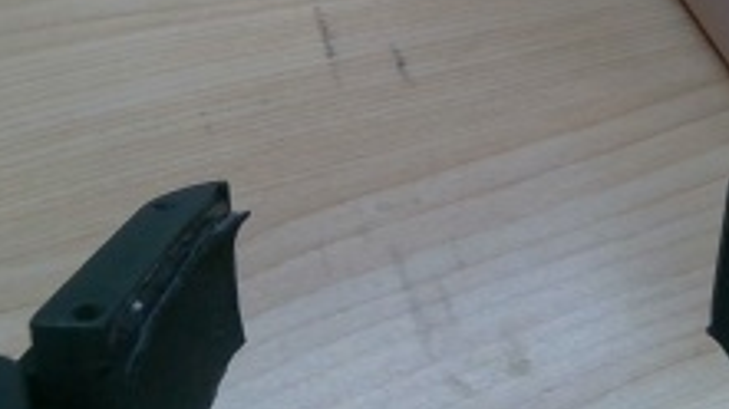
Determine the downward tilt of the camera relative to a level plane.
63°.
